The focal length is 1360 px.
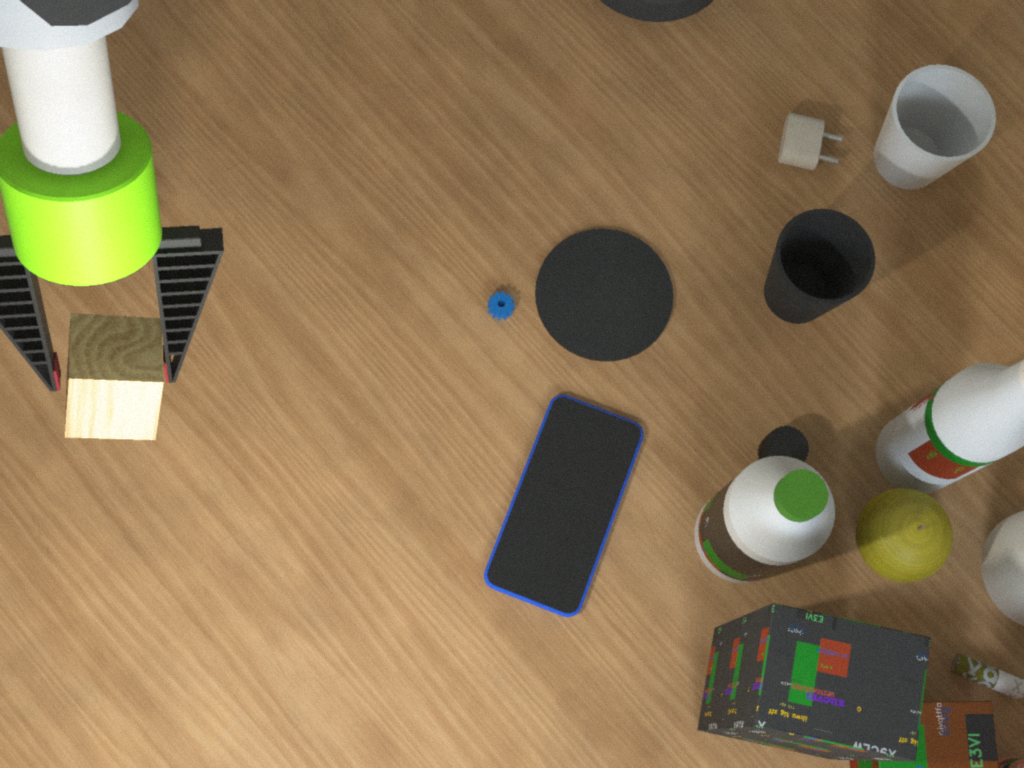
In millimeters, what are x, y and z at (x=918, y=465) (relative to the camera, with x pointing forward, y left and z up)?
(929, -277, -56)

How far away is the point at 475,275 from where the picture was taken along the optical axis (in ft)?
3.312

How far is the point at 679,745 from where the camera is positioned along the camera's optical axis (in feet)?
3.053

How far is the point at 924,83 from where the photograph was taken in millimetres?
1005

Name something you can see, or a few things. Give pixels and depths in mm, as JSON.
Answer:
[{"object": "gear", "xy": [501, 301], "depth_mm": 997}, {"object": "cap", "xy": [784, 444], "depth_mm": 965}]

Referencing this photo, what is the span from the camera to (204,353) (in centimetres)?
98.2

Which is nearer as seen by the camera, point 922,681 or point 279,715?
point 922,681

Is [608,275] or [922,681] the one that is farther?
[608,275]

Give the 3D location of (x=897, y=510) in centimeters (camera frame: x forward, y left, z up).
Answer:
(92.5, -26.2, -8.6)

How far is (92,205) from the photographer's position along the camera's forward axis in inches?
23.84

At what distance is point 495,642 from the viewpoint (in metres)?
0.941

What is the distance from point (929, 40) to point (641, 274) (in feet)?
1.024

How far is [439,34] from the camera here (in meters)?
1.059

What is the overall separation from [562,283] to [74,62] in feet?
1.629

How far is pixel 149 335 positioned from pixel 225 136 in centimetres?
33.4

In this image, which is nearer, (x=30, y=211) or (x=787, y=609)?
(x=30, y=211)

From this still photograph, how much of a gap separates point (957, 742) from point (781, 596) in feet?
0.496

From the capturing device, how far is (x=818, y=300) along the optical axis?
936 millimetres
